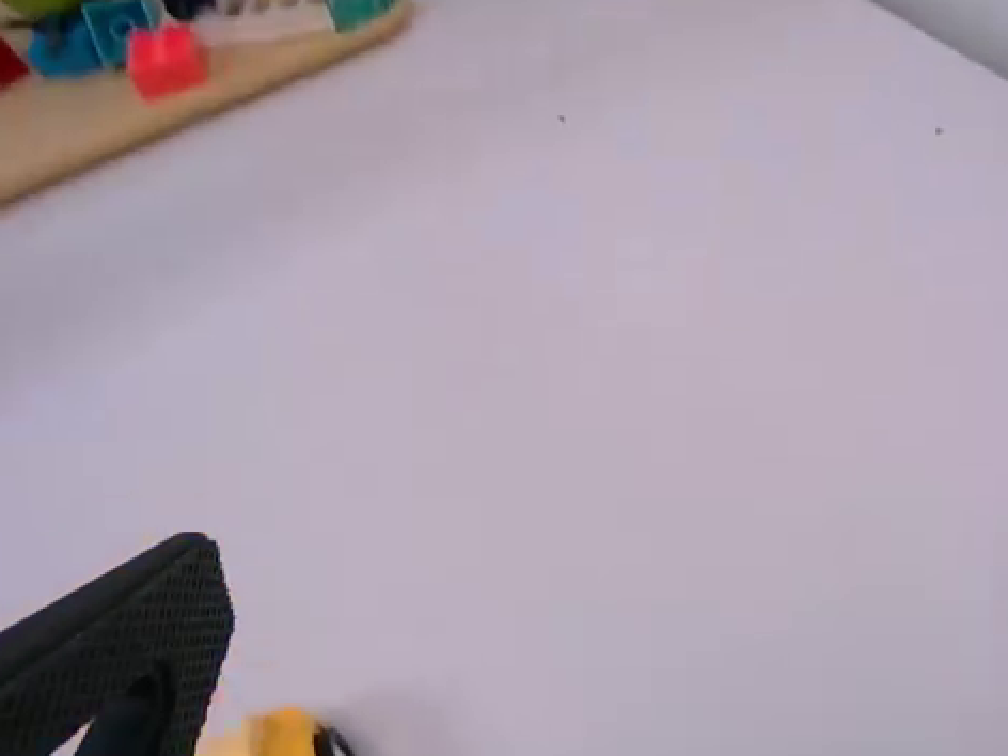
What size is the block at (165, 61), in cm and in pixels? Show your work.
Physical size ≈ 3.6 cm
Edges: (130, 68), (201, 55)
Apparent size = sqrt((201 - 130)^2 + (68 - 55)^2) = 72 px
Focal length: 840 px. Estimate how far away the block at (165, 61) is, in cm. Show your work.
Depth = focal length * physical size / apparent size = 840 * 3.6 / 72 = 42.0 cm
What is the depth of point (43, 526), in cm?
28.8
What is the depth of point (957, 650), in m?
0.24
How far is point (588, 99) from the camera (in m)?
0.41
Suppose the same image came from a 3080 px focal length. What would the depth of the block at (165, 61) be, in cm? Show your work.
Depth = focal length * physical size / apparent size = 3080 * 3.6 / 72 = 154.0 cm
